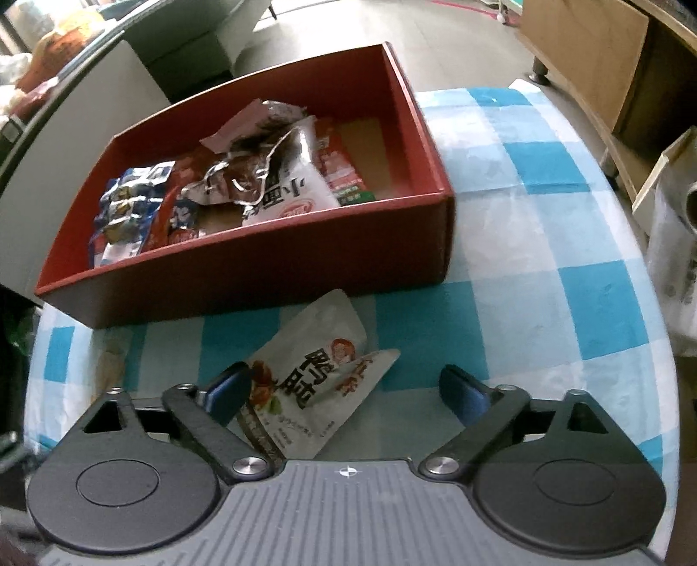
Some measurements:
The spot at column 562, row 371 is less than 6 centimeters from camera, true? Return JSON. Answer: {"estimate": false}
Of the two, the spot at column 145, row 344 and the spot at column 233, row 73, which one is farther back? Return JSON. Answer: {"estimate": "spot at column 233, row 73"}
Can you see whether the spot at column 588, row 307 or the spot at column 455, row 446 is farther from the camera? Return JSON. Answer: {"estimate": "spot at column 588, row 307"}
